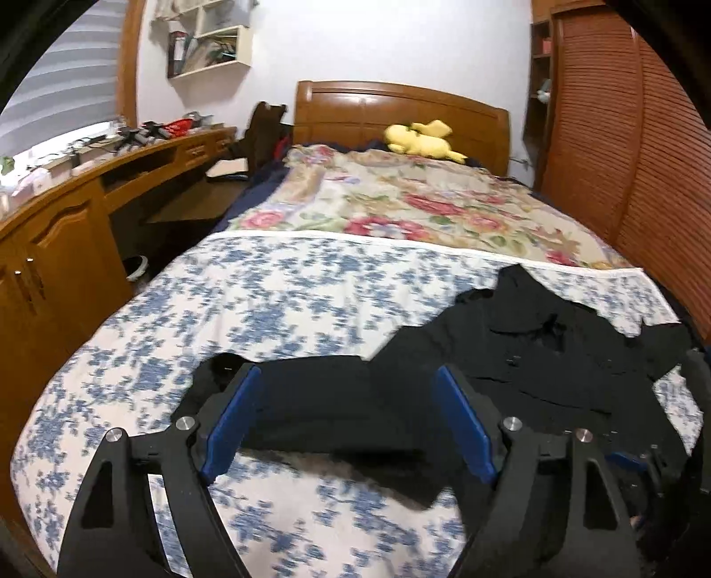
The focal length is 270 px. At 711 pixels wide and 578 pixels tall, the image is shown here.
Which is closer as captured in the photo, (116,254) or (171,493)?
(171,493)

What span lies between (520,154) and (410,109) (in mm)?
883

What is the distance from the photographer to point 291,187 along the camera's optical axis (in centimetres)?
89.8

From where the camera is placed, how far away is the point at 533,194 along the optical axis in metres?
1.161

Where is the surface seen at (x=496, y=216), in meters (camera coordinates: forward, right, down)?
(0.847, 0.523, -0.300)

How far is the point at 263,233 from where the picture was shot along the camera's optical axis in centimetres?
59.9

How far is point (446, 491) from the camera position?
0.195 m

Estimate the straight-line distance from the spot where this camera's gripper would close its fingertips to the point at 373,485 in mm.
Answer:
148

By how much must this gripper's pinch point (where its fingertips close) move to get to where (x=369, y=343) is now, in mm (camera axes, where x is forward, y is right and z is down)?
(214, 25, 19)

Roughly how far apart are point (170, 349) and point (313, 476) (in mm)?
246

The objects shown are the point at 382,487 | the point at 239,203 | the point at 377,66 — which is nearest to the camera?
the point at 382,487

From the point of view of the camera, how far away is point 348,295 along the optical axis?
42.0 centimetres

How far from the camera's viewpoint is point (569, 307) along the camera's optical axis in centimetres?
39.4

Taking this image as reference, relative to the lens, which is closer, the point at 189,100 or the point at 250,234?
the point at 250,234

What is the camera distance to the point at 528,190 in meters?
1.208

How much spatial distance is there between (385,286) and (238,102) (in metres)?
1.736

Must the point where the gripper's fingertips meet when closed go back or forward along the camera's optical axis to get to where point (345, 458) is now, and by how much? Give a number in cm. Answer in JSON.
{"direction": "forward", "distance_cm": 9.3}

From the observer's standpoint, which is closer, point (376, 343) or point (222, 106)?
point (376, 343)

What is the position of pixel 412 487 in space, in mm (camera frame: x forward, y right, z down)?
(200, 56, 166)

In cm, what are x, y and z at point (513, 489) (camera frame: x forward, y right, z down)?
(4.5, 3.9, 4.5)

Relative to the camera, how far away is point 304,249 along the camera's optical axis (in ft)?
1.748

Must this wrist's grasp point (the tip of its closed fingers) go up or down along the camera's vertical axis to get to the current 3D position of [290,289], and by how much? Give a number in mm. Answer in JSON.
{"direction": "up", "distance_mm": 52}

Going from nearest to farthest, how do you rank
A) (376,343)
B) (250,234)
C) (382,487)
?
(382,487), (376,343), (250,234)

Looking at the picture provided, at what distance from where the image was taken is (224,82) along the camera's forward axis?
1.224 meters

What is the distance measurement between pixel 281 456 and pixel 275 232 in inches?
19.51

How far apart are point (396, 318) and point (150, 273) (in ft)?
3.706

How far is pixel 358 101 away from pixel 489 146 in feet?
2.942
